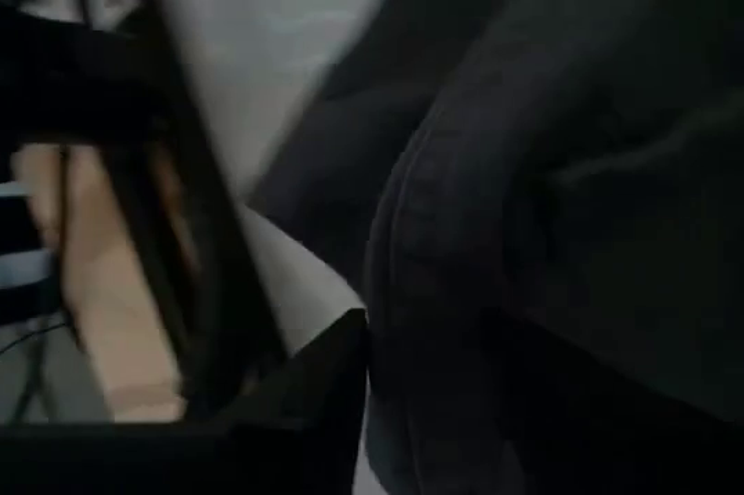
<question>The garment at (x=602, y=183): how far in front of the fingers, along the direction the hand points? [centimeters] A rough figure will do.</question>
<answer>7 cm</answer>
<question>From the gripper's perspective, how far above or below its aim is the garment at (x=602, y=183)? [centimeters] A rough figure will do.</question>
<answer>2 cm up</answer>
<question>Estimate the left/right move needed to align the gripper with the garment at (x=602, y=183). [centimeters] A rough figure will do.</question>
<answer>7 cm right</answer>
